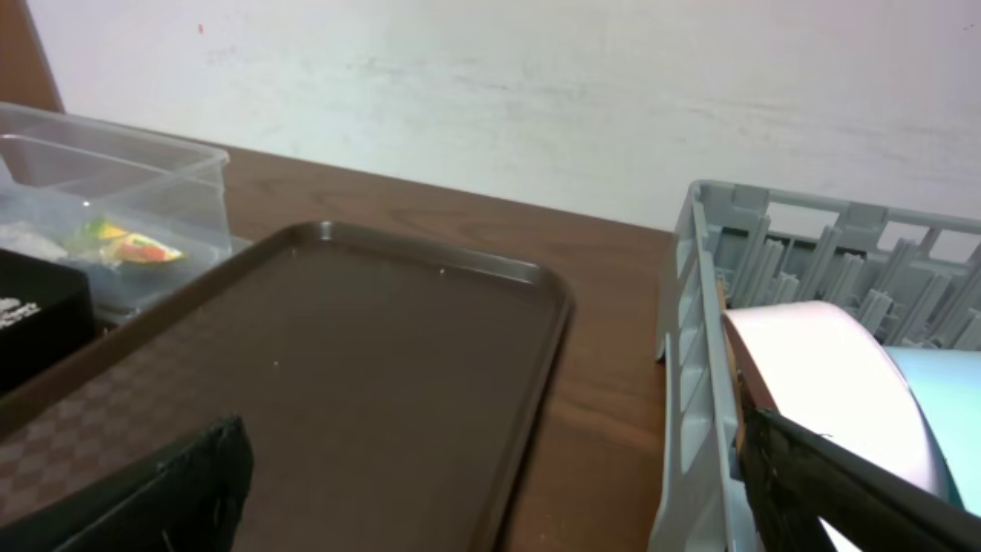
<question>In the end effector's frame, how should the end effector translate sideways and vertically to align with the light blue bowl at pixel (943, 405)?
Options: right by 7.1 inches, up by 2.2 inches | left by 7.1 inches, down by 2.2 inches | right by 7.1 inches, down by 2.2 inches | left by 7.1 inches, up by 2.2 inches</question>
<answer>right by 7.1 inches, down by 2.2 inches</answer>
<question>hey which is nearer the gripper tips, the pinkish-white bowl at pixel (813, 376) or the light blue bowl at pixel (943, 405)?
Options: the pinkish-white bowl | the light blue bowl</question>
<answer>the pinkish-white bowl</answer>
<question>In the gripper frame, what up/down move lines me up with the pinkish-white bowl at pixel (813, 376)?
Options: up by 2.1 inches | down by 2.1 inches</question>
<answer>down by 2.1 inches</answer>
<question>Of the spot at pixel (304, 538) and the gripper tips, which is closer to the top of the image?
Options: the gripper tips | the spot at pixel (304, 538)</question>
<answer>the gripper tips</answer>
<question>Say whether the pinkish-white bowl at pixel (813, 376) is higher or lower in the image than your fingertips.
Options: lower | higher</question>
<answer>higher</answer>
